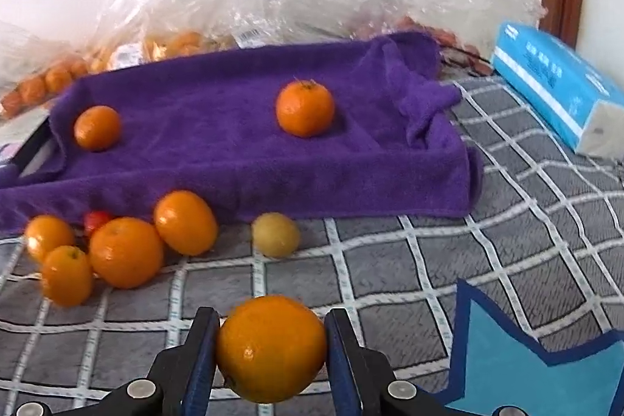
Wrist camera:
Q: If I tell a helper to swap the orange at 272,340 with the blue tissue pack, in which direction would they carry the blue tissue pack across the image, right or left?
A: left
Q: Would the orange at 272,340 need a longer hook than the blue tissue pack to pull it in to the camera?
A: no
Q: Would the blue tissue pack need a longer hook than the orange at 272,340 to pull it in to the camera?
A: yes
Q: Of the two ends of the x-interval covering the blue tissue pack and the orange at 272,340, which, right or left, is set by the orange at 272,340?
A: left
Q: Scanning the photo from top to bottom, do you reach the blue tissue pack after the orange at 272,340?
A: no
